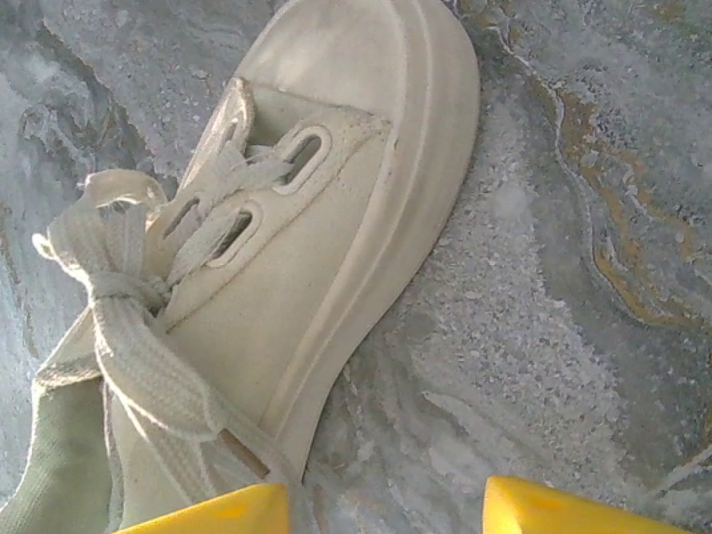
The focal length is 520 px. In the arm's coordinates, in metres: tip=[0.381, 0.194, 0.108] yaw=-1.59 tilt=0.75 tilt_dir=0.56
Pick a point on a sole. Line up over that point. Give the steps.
Sole: pixel (393, 243)
Where the gripper would land: (509, 451)
Error right in the picture ≈ -0.026 m
Error up in the picture ≈ 0.069 m
Picture right, in the arm's axes = (cos(yaw), sin(yaw)) = (cos(-1.59), sin(-1.59)) = (-0.019, -1.000)
Picture up, in the arm's axes = (-sin(yaw), cos(yaw)) = (1.000, -0.019)
Move = error right × picture right + error up × picture up = -0.026 × (-0.019, -1.000) + 0.069 × (1.000, -0.019) = (0.069, 0.025) m
Target = tip + move = (0.381, 0.194) + (0.069, 0.025) = (0.450, 0.219) m
Length of the move = √(0.069² + 0.025²) = 0.073 m
Lined up to begin with (within 0.02 m)? 0.073 ≥ 0.02, so no
